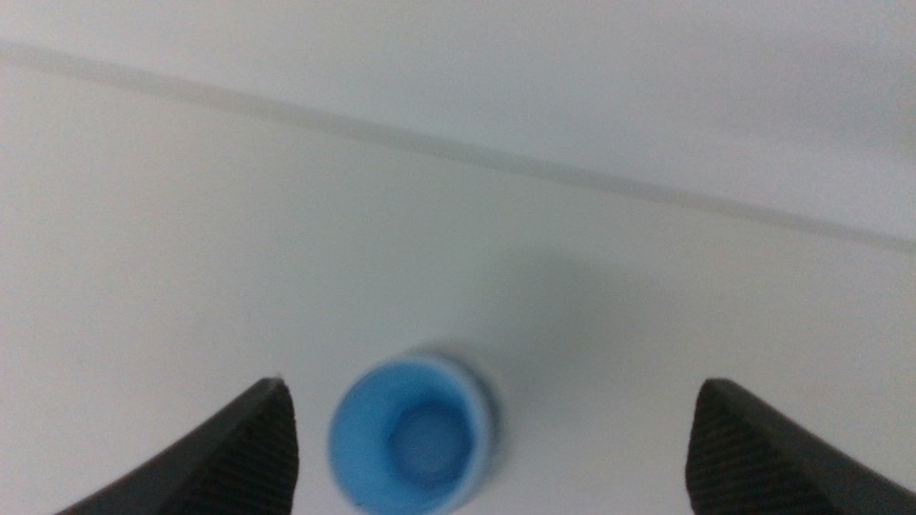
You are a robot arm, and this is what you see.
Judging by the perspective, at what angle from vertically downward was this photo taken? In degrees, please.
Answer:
18°
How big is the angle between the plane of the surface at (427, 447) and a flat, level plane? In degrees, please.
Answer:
4°
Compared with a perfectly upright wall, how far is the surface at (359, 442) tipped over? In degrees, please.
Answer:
6°
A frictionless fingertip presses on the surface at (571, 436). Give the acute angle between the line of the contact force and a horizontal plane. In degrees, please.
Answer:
90°
